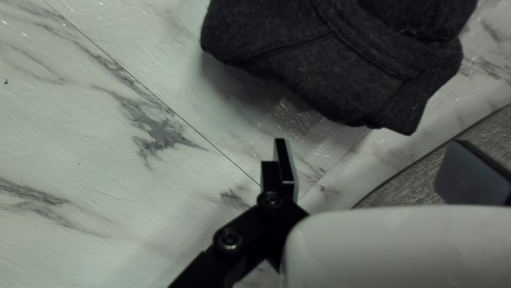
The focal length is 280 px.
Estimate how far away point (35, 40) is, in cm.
20.3
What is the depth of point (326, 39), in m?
0.181
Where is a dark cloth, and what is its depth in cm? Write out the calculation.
Position in the image: (364, 55)
Opposite edges: (238, 67), (458, 67)
Span in pixels = 458 - 238 = 220 px
Actual span: about 15.6 cm
Distance from the camera = focal length * actual span / span in pixels = 280 * 15.6 / 220 = 19.9 cm
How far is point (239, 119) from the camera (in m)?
0.253
